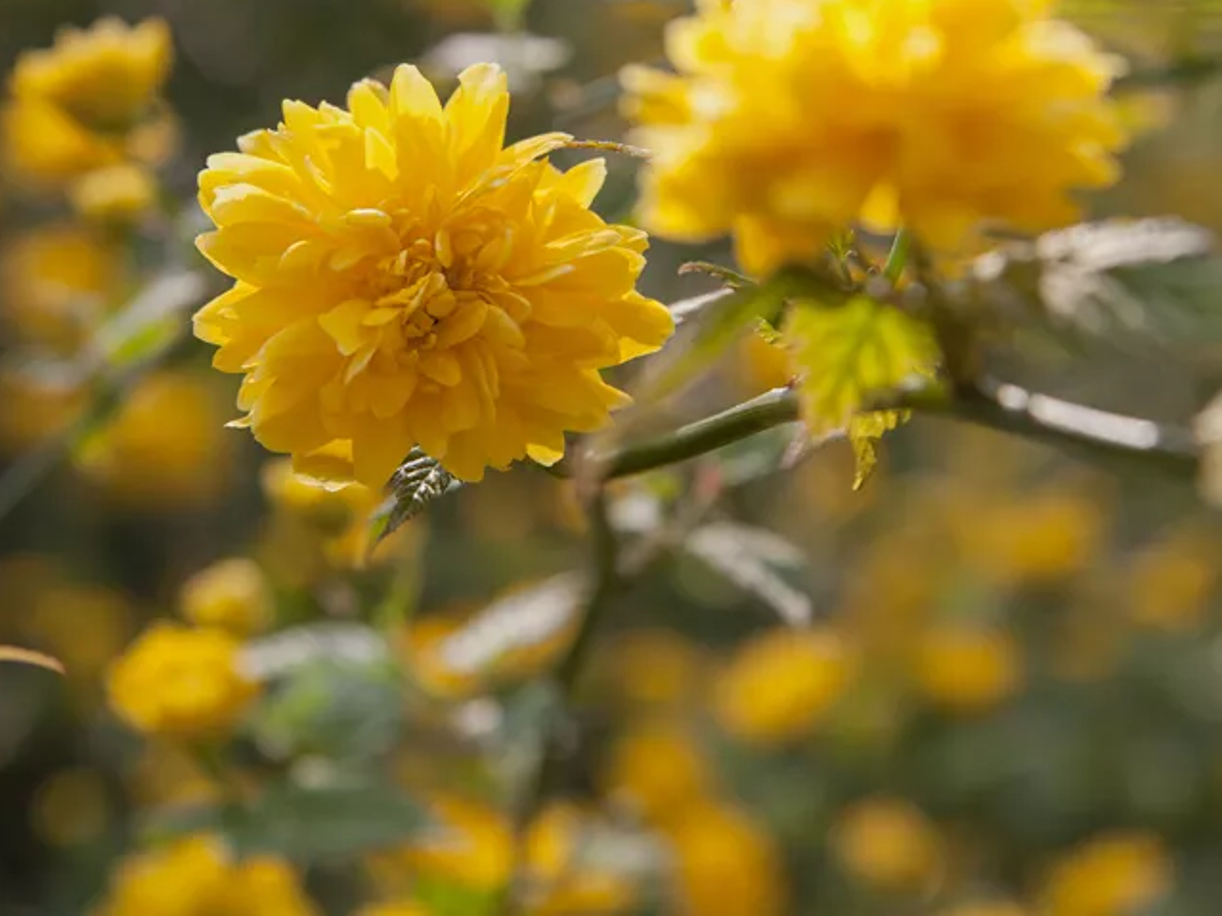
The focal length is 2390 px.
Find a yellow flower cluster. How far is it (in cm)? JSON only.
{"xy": [876, 88], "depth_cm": 19.9}
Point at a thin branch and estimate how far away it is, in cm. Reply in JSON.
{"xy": [918, 398], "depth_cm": 22.3}
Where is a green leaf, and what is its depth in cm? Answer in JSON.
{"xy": [855, 366], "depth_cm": 21.3}
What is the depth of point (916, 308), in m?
0.217
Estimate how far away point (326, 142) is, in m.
0.237
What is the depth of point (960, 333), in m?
0.217
